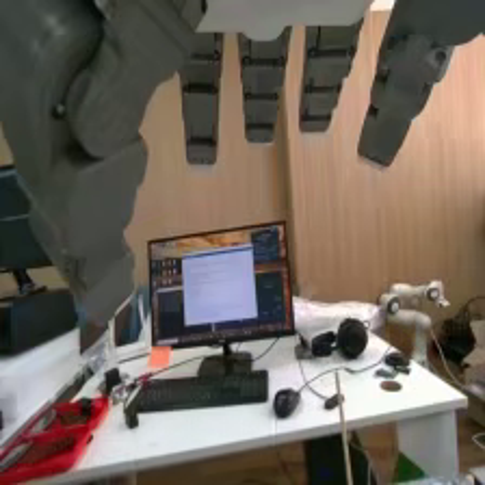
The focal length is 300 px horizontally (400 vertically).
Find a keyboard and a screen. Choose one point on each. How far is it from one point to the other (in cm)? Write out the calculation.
Keyboard: pixel (200, 392), depth: about 92.5 cm
Screen: pixel (221, 286), depth: about 110.0 cm
Gap in the image plane: about 23.7 cm
Depth gap = 110.0 - 92.5 = 17.5 cm
Distance = sqrt(gap in the image plane^2 + depth gap^2) = sqrt(23.7^2 + 17.5^2) = 29.5 cm
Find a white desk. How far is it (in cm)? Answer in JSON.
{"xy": [217, 434], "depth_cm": 75.7}
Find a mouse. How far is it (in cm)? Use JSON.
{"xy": [284, 403], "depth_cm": 79.1}
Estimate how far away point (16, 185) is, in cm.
113.1
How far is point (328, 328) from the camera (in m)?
1.159
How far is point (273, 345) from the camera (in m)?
1.245
